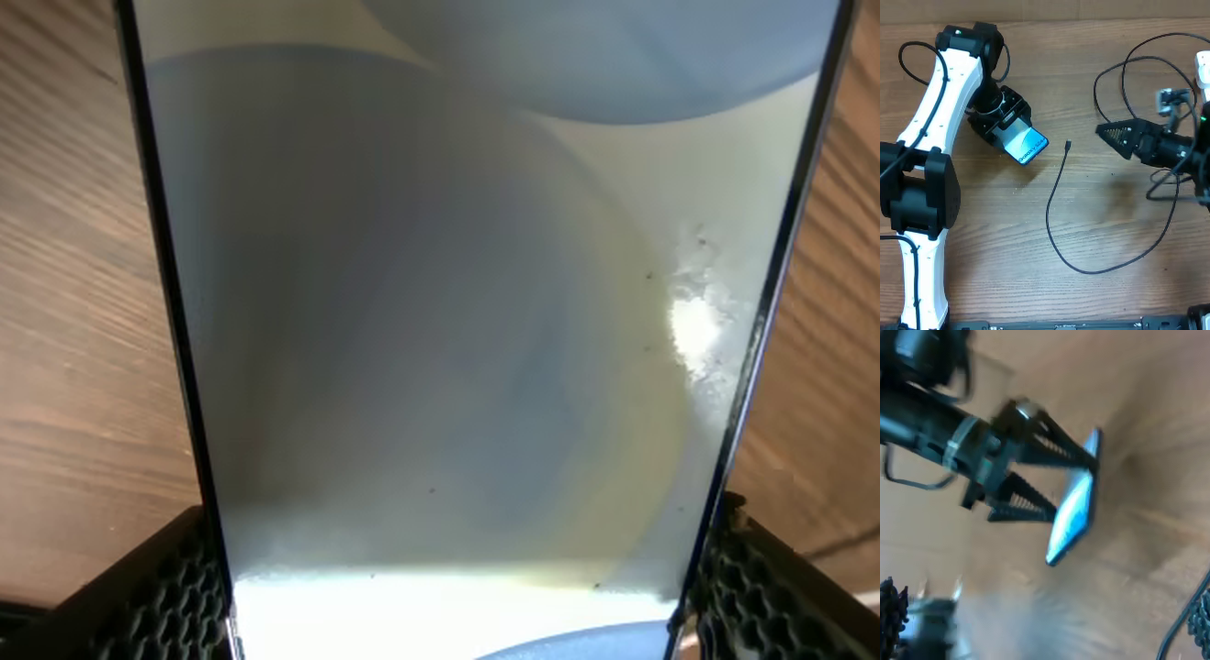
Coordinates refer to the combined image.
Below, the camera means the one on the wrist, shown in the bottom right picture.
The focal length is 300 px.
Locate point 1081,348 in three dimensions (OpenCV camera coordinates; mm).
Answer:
(76, -300, 603)

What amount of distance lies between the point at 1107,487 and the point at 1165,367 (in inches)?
6.94

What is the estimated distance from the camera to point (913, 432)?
26.3 centimetres

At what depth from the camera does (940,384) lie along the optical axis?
0.27 m

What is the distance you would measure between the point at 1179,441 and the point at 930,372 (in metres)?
0.27

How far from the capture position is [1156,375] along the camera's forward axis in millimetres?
395

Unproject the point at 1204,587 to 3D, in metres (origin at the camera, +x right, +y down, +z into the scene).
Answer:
(0.147, 0.086, 0.268)

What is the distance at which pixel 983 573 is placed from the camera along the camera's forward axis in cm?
75.9

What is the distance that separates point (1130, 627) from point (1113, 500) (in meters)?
0.16

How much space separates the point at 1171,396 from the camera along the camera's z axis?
1.189ft

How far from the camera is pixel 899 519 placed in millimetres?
789

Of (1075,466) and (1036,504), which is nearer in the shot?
(1075,466)

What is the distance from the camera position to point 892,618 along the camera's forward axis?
0.09 metres

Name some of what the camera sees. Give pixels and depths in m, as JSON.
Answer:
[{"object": "phone", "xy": [1073, 509], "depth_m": 0.265}]

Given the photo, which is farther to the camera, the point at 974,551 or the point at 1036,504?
the point at 974,551

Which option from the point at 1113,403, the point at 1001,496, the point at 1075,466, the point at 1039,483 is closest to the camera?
the point at 1075,466

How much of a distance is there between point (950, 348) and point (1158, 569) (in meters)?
0.29

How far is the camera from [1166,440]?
0.35m
